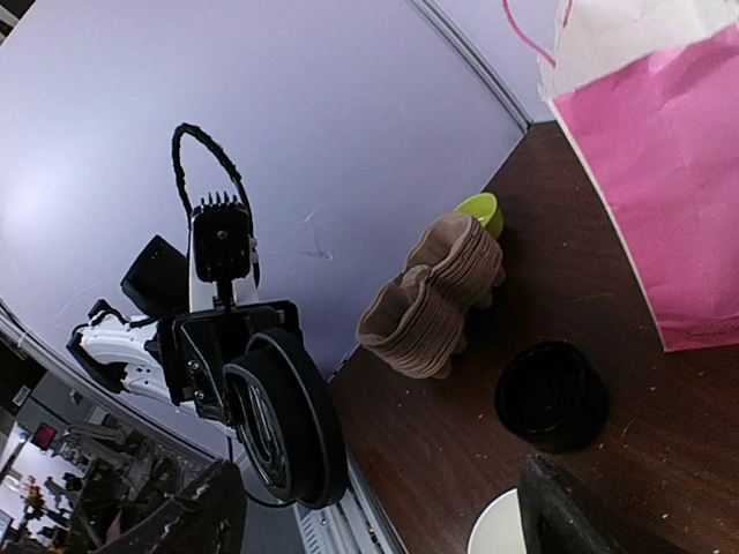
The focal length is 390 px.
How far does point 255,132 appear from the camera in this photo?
63.4cm

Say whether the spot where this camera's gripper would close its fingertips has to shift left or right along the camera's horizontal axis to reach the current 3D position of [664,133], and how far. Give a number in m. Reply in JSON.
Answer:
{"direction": "right", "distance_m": 0.146}

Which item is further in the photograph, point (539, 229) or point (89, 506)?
point (89, 506)

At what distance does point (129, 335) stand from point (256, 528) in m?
0.41

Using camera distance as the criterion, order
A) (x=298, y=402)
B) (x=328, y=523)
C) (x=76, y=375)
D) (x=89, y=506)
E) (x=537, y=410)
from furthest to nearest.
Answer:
(x=89, y=506), (x=76, y=375), (x=328, y=523), (x=537, y=410), (x=298, y=402)

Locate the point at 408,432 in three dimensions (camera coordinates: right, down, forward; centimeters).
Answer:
(4.3, 20.6, 48.1)

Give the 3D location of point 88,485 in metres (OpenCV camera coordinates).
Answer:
(-2.492, 1.839, 2.421)

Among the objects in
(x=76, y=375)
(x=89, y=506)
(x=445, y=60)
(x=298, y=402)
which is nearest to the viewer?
(x=298, y=402)

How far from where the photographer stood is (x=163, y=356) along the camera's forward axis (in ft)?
0.78

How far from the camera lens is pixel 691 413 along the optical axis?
23.7cm

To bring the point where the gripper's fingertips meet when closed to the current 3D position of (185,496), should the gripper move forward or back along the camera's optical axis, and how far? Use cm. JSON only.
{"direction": "back", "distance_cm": 2.2}

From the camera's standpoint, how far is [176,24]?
1.745 ft

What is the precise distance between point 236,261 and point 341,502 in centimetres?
39.6

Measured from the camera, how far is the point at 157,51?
533 millimetres

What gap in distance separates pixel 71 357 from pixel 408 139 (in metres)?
0.79

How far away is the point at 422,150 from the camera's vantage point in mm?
750

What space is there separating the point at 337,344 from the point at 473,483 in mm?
465

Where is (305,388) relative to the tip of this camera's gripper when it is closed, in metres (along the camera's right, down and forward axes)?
(-0.028, -0.011, 0.053)

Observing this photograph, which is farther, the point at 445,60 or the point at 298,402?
the point at 445,60

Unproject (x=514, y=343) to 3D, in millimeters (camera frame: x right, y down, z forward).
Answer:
(168, 84, 448)

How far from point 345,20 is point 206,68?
276 millimetres

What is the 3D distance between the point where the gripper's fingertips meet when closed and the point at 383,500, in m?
0.40

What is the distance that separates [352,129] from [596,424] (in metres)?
0.61

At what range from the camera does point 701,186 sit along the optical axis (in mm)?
162

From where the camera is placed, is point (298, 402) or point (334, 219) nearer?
point (298, 402)

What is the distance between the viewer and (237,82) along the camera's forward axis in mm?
600

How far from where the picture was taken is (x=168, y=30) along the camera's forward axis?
1.736ft
